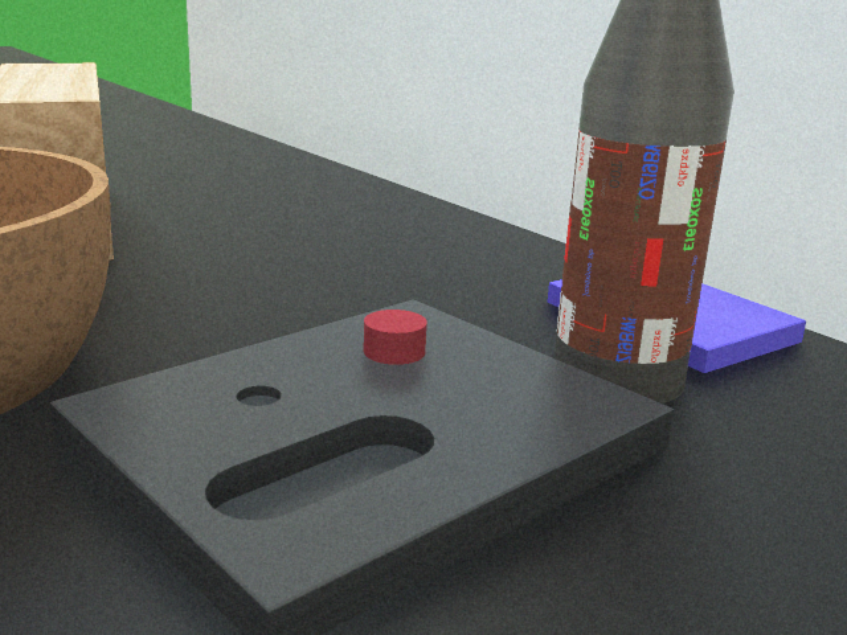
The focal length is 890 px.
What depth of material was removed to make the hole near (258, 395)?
0.3 centimeters

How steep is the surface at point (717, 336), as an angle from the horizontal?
0 deg

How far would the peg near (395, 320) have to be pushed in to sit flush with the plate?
1.1 centimeters

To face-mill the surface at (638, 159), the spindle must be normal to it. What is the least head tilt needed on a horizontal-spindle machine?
0 deg

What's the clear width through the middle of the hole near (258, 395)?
1.3 centimeters

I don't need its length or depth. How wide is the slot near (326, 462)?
2.5 centimeters

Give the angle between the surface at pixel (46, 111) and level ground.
90 deg

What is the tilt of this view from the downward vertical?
68 deg

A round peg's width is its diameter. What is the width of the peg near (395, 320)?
2.0 centimeters

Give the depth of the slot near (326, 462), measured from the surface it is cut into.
0.9 centimeters

